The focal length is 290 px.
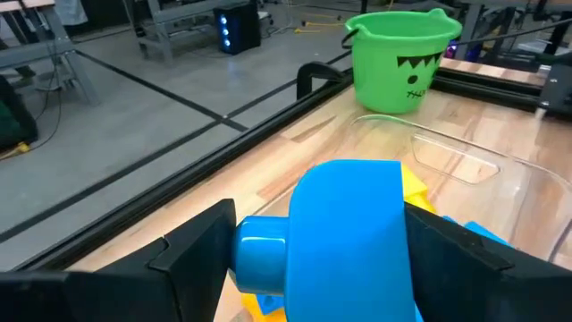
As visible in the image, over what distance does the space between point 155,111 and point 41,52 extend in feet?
2.796

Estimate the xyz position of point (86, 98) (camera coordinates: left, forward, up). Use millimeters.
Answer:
(1882, 2673, 608)

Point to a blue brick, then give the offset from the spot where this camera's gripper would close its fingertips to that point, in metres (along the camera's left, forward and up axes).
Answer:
(349,236), offset (-0.009, -0.019, -0.004)

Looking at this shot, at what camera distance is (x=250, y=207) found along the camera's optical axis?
33.7 cm

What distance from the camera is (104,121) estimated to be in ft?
7.808

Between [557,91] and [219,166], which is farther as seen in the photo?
[557,91]

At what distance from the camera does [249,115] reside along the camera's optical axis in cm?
235.2

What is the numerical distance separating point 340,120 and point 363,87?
66mm

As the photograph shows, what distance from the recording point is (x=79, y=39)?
4286 mm

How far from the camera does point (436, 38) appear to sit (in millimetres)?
394

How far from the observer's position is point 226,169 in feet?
1.295

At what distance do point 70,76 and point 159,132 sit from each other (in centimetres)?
131.7

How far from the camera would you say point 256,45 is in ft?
13.248

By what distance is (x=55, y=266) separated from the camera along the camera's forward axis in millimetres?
275

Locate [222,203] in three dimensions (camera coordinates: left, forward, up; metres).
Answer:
(0.023, 0.101, -0.014)

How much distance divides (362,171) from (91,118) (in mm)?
2906

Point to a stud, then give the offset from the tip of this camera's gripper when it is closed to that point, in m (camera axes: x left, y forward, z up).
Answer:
(260, 255), offset (0.019, -0.016, -0.011)

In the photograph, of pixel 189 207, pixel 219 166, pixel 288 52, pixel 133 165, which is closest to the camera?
pixel 189 207

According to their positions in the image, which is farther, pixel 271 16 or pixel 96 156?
pixel 271 16
